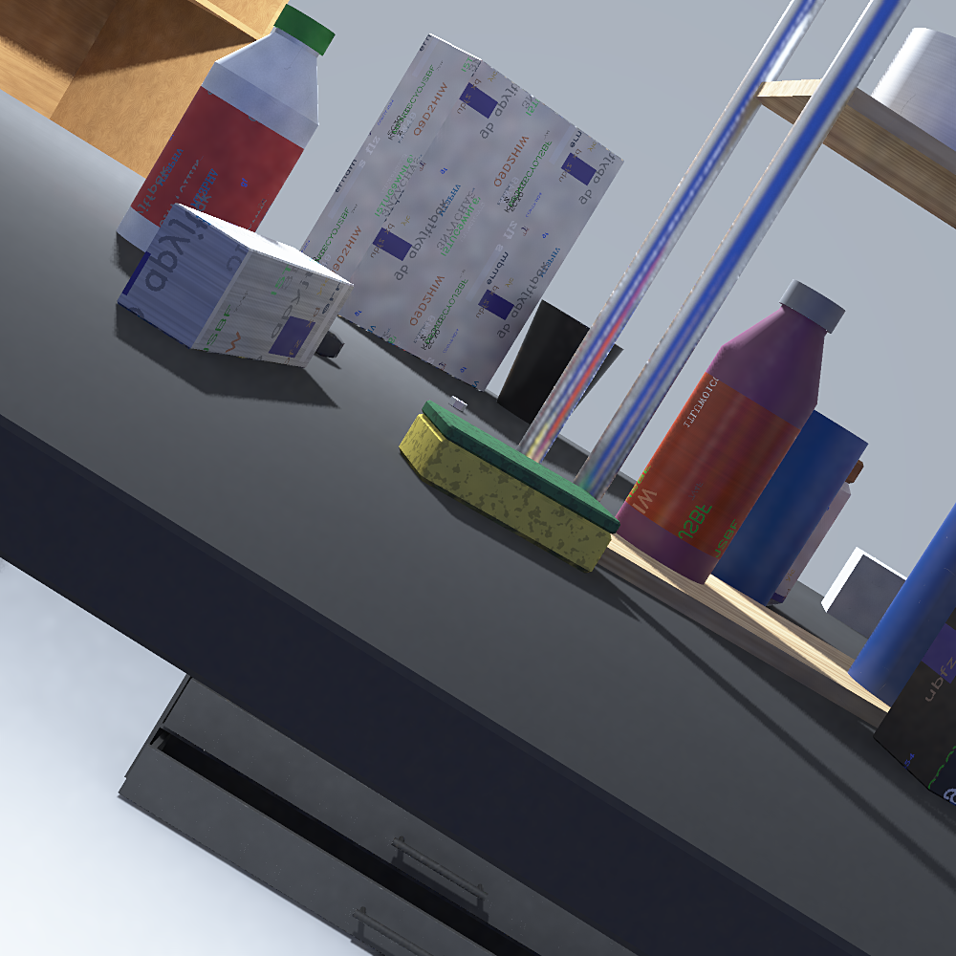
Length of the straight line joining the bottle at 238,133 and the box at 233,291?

26.9 centimeters.

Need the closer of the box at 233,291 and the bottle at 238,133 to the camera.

The box.

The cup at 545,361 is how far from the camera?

153.5 centimeters.

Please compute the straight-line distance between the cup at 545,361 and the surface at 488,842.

103.9 centimeters.

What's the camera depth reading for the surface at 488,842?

51.1 centimeters.

